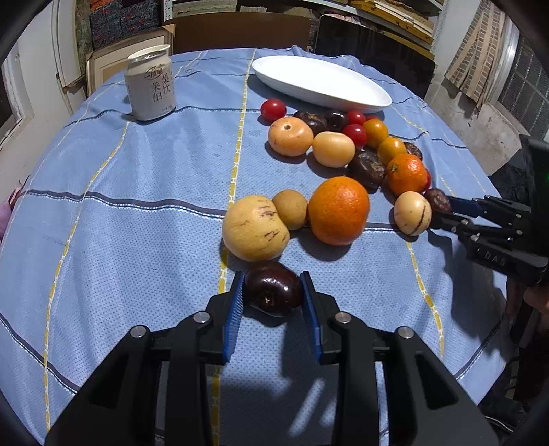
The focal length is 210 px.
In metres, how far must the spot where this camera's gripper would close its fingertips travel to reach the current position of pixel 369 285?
0.072

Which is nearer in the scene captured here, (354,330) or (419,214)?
(354,330)

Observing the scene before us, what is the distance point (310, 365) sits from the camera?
0.104 m

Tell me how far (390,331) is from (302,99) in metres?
0.290

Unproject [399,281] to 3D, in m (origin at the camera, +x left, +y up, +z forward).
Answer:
(-0.100, -0.044, 0.140)

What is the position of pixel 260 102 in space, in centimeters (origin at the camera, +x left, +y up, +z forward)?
(1.4, 17.3, 25.9)

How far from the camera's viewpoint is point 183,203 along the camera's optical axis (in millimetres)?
156

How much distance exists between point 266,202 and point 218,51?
24.27 inches

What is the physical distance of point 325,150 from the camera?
6.94 inches

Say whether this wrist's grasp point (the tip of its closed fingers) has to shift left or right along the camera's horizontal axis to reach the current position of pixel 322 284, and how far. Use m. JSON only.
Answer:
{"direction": "right", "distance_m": 0.034}

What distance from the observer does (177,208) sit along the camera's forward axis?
15.3 cm

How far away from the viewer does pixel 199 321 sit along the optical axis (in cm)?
7.4

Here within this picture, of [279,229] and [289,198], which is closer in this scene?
[279,229]

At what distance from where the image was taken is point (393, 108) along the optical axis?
0.347 metres

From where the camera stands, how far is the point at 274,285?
0.103 meters

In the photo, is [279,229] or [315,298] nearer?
[315,298]

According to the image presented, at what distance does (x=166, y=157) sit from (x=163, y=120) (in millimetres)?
86

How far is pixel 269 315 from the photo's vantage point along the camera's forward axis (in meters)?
0.120

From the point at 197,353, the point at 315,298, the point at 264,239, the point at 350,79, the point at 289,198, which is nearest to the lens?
the point at 197,353

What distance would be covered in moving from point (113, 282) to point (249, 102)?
266 mm

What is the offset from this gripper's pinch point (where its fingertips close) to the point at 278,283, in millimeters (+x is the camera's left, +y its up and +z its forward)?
(-4, 6, -27)

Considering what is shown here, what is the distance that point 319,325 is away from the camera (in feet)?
0.249

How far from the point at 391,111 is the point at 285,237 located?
39.4 centimetres

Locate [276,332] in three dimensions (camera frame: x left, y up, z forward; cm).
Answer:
(-0.3, -6.3, 11.5)

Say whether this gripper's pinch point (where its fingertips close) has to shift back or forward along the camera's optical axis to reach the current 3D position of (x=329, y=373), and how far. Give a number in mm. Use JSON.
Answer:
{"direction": "back", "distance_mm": 28}

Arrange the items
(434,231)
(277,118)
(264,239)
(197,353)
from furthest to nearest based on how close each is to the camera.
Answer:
(277,118) > (434,231) > (264,239) > (197,353)

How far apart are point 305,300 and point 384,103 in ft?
1.187
